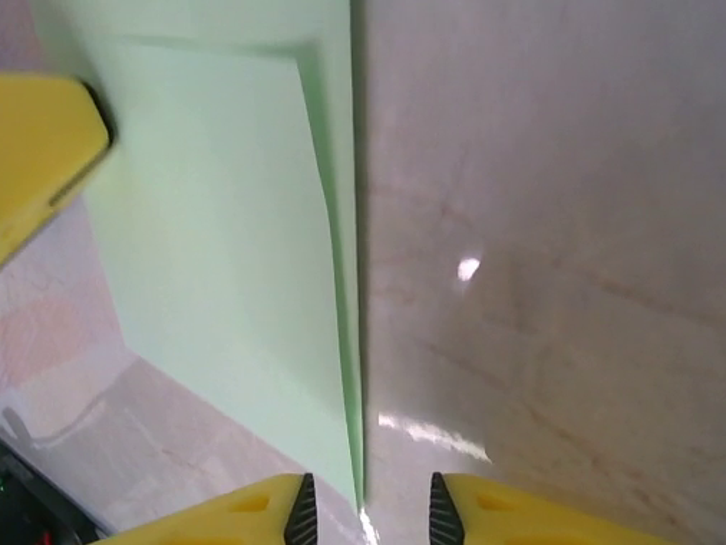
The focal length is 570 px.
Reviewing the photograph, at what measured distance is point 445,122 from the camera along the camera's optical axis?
7.2 centimetres

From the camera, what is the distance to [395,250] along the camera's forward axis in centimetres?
8.7

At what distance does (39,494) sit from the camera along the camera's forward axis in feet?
1.20

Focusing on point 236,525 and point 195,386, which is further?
point 195,386

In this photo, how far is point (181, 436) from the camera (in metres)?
0.18

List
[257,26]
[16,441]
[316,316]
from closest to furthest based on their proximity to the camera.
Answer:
1. [257,26]
2. [316,316]
3. [16,441]

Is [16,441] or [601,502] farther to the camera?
[16,441]

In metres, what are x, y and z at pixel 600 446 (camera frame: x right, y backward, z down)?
(0.033, -0.077, 0.024)

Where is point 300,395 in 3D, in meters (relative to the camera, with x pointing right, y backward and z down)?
(-0.014, -0.122, 0.027)

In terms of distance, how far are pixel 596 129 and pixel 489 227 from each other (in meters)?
0.02

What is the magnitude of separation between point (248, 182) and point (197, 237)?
0.03 m

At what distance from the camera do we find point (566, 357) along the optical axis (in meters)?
0.07

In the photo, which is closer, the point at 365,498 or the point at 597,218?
the point at 597,218

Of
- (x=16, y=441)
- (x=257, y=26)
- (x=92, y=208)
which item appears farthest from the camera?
(x=16, y=441)

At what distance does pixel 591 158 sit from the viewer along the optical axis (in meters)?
0.06

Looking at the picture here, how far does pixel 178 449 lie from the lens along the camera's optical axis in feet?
0.60

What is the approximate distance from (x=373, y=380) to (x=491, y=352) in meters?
0.03

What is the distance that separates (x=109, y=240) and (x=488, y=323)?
0.366 ft

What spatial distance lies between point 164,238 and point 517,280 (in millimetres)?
88

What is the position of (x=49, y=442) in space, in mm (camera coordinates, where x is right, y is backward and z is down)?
(-176, -312, 96)

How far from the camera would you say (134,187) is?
5.15 inches

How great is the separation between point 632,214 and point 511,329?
0.078 ft

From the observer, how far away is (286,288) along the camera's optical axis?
0.11 metres
